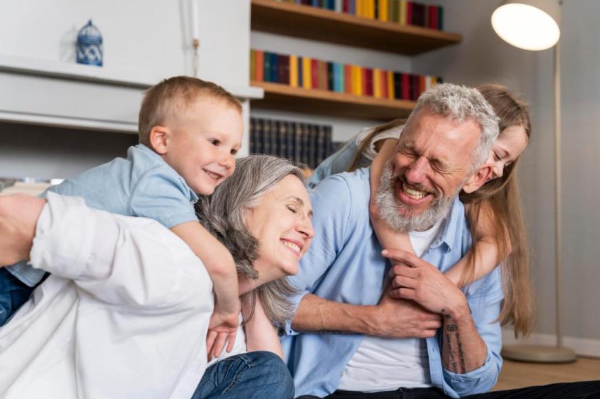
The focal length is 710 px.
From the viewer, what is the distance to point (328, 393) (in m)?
1.56

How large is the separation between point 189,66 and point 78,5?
0.55 metres

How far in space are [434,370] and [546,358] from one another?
2.15 metres

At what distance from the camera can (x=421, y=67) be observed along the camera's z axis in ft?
16.0

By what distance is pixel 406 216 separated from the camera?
1.62 metres

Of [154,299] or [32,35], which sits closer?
[154,299]

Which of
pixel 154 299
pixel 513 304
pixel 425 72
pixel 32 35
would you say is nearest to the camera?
pixel 154 299

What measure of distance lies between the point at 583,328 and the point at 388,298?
2.63 meters

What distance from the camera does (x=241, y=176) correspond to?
4.37 ft

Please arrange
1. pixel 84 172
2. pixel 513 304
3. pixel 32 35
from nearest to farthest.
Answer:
pixel 84 172 → pixel 513 304 → pixel 32 35

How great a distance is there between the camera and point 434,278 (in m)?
1.53

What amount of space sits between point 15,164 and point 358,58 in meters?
2.29

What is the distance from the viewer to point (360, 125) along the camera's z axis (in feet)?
15.5

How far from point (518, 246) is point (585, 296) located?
7.27ft

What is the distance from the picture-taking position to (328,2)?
4231 mm

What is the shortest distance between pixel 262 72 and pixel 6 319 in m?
3.11

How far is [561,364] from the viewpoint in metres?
3.49

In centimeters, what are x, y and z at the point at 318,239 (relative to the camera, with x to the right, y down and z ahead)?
(4, 9, 158)

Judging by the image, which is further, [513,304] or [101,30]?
[101,30]

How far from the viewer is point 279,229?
4.17ft

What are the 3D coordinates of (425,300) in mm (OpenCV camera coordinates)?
(269, 215, 1519)

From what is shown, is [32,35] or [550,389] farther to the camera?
[32,35]

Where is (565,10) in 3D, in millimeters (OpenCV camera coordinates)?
(1468, -1047, 3944)
